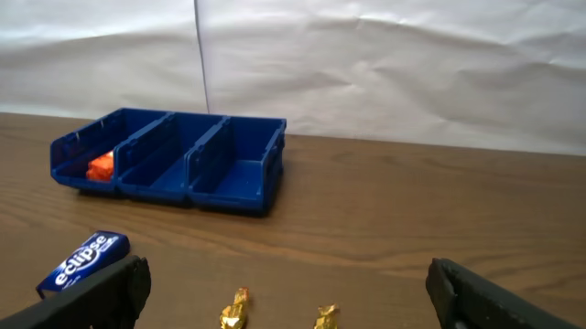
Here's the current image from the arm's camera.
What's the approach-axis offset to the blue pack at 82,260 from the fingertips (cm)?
13.1
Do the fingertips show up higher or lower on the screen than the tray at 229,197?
lower
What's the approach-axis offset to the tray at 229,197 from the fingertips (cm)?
23.7
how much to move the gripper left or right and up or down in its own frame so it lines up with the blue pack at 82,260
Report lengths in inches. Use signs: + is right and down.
-7.9, 5.5
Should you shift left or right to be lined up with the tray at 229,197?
left
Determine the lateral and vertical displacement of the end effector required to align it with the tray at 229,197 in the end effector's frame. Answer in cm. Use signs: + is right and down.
-8.2, 13.7
